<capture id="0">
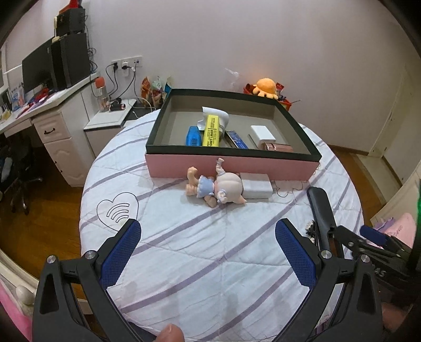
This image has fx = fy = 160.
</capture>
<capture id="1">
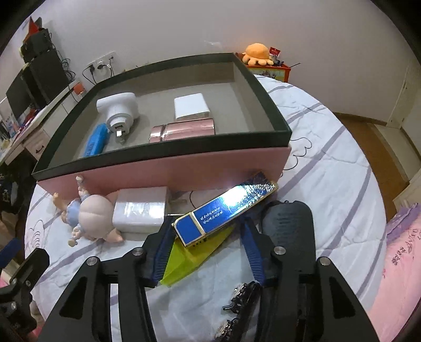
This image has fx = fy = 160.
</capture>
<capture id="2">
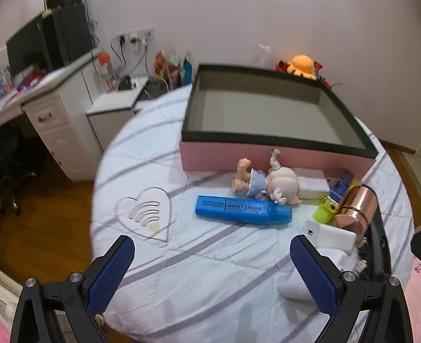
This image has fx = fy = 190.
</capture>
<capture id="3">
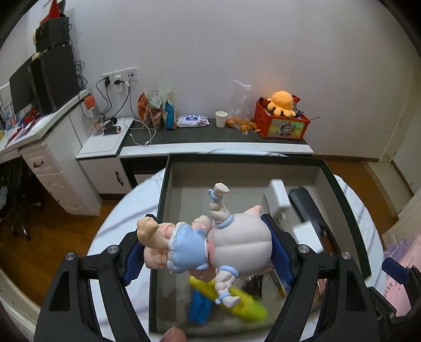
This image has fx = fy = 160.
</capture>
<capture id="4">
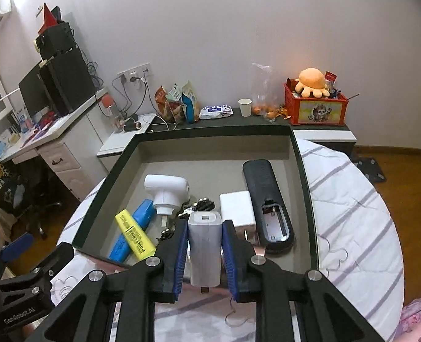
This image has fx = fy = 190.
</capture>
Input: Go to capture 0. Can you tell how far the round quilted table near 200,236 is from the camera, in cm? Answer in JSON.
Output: {"result_cm": 18.4}
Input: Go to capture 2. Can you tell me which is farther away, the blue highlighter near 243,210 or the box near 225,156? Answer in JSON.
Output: {"result": "box"}
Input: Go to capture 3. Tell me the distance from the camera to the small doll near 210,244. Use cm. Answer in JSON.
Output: {"result_cm": 8.3}
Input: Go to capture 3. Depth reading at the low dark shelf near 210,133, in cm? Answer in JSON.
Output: {"result_cm": 94.3}
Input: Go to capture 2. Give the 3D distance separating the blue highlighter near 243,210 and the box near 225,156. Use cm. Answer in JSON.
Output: {"result_cm": 6.6}
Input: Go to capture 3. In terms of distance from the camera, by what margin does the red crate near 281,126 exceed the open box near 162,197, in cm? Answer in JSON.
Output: {"result_cm": 70.3}
